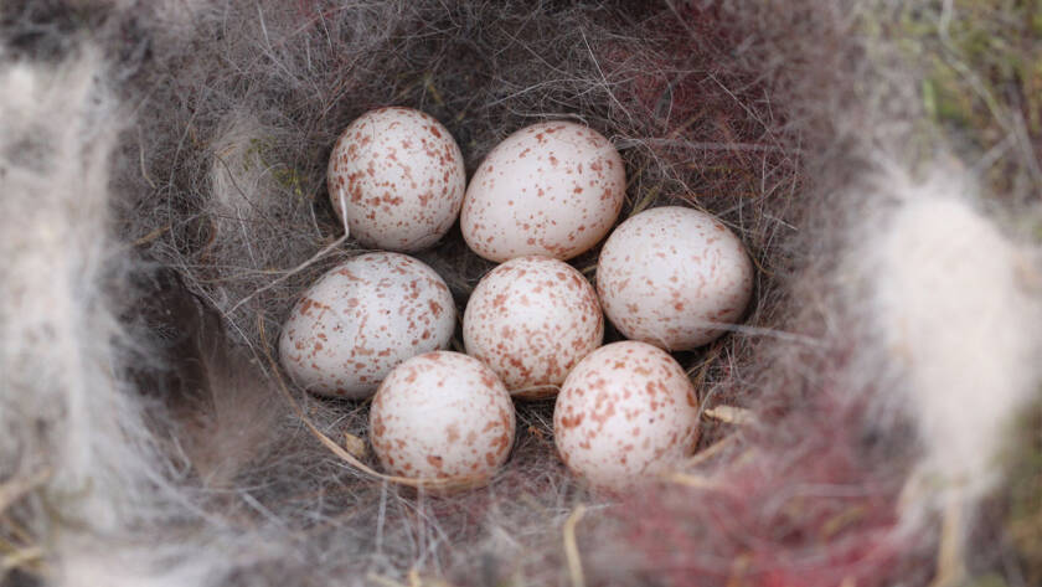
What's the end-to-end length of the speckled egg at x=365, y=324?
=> 1.6 centimetres.
